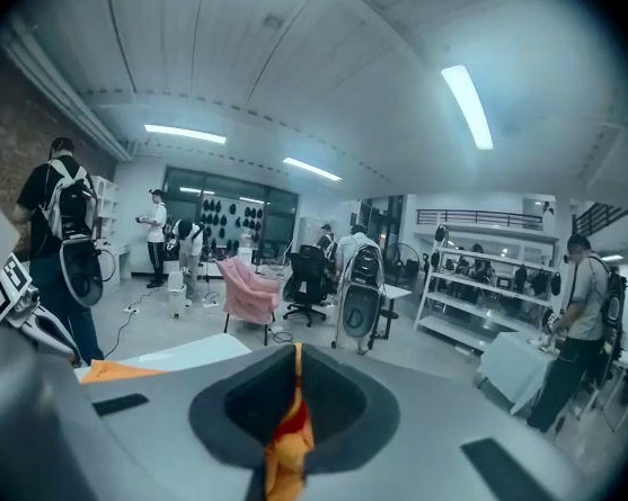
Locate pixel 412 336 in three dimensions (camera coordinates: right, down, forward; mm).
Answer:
(1549, 1300, 2278)

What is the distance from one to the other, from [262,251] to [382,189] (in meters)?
3.562

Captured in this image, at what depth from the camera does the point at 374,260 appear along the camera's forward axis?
1516 millimetres

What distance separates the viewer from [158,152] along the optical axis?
2.562 metres

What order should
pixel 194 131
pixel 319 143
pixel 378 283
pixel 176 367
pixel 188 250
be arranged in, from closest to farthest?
pixel 176 367, pixel 378 283, pixel 194 131, pixel 188 250, pixel 319 143

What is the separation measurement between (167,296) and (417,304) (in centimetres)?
535.6

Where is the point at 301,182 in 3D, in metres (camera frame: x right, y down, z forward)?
(-0.329, -1.904, 4.615)

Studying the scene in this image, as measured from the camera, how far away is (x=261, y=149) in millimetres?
2944

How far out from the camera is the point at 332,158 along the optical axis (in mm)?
3099

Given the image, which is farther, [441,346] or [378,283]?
[441,346]

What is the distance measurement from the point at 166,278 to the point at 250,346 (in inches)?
113.13

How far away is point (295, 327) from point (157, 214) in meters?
3.202

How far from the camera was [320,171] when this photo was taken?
9.896 feet

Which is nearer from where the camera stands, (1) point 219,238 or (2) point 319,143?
(2) point 319,143

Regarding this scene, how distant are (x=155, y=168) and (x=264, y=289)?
3.718 metres

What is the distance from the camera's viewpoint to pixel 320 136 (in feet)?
8.078

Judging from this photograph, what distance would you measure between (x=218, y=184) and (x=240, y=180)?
57.9 cm

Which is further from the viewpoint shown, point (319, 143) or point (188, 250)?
point (319, 143)

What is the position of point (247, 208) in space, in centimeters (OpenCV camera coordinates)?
(-171.7, -110.9, 418.2)

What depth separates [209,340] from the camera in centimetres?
49.4

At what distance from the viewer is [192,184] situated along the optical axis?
3324 mm

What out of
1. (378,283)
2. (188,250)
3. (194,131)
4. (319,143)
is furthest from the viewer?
(319,143)

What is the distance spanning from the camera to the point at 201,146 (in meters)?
2.816
